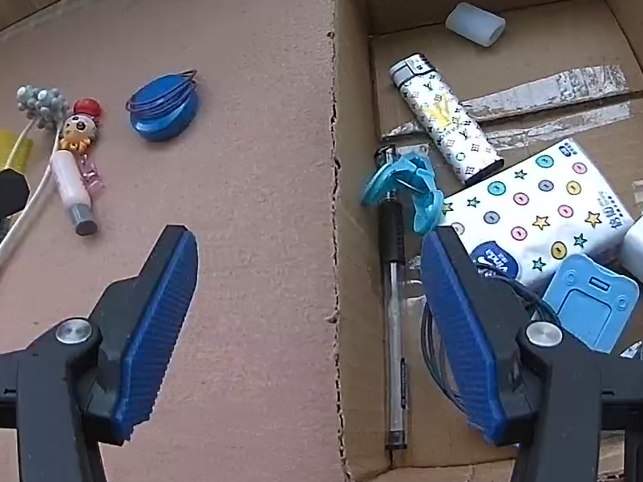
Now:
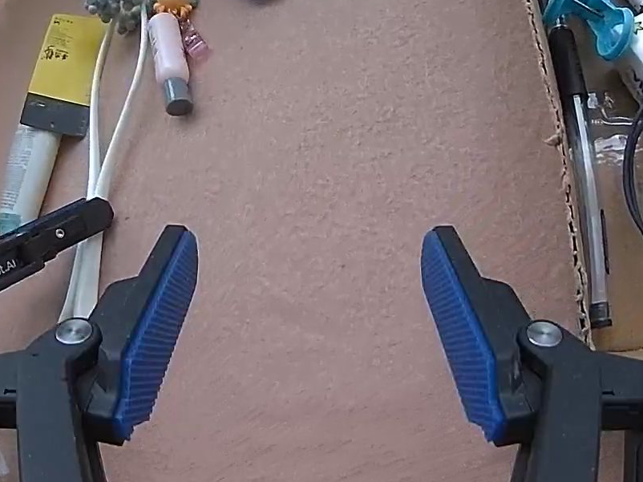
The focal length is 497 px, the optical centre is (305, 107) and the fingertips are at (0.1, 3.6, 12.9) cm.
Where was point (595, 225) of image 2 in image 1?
[395, 371]
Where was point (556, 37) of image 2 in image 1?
[385, 208]
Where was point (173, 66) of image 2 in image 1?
[76, 195]
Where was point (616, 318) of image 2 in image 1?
[412, 443]
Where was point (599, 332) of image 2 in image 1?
[398, 452]
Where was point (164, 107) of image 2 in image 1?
[73, 227]
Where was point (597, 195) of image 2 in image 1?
[401, 346]
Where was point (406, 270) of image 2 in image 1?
[251, 390]
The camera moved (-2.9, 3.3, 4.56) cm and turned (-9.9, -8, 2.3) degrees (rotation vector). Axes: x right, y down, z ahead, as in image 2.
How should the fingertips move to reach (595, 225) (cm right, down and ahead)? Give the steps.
Match in image 1: (395, 371)
Lens distortion: too large to triangulate
Estimated depth ≈ 13.7 cm
Right of the camera ≈ 9.3 cm
Down from the camera ≈ 3.8 cm
From the fingertips = (right, down, depth) - fingertips = (9.3, 3.8, 13.7) - (0.1, 3.6, 12.9) = (9.2, 0.2, 0.8) cm
If I closed now, would that point be between the fingertips? no
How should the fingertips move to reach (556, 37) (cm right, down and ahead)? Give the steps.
Match in image 1: (385, 208)
Lens distortion: too large to triangulate
Estimated depth ≈ 17.2 cm
Right of the camera ≈ 9.6 cm
Down from the camera ≈ -2.7 cm
From the fingertips = (right, down, depth) - fingertips = (9.6, -2.7, 17.2) - (0.1, 3.6, 12.9) = (9.5, -6.3, 4.3) cm
If I closed now, would that point be between the fingertips? no
